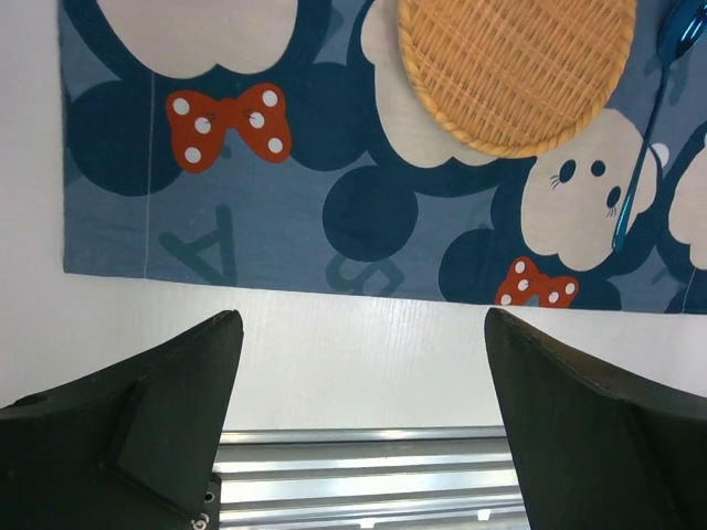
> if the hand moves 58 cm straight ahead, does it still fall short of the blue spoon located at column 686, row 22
No.
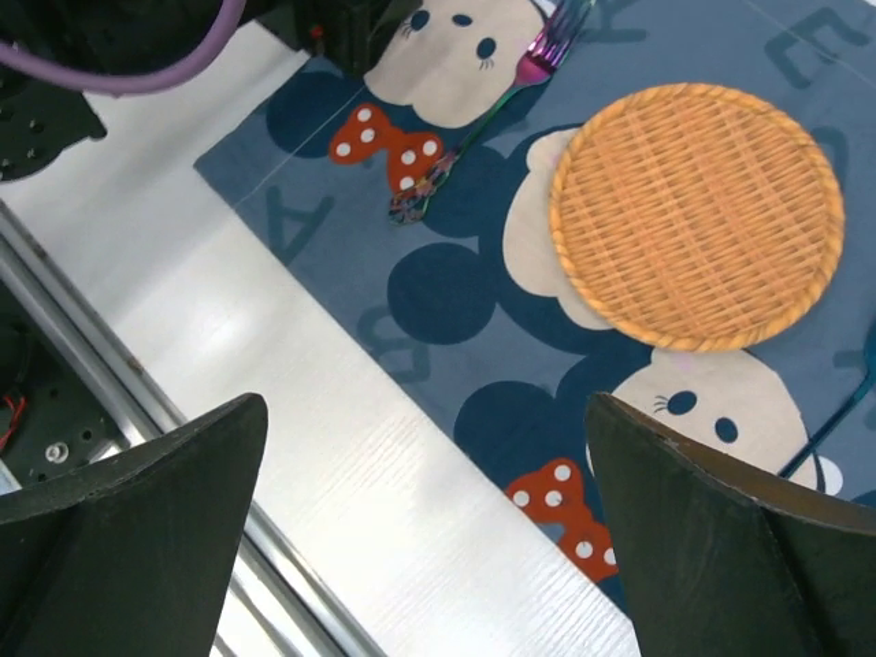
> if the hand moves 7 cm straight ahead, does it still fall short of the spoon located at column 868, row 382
Yes.
